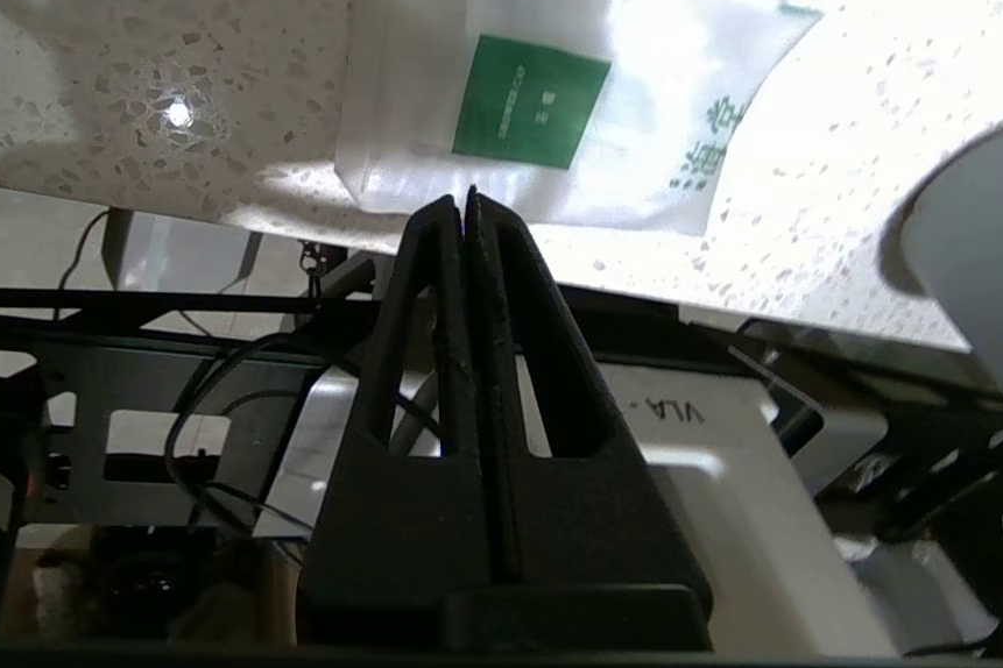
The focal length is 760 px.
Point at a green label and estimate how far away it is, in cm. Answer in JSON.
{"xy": [531, 92], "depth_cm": 16.3}
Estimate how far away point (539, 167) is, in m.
0.17
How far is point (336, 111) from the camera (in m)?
0.17
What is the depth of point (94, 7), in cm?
14.6
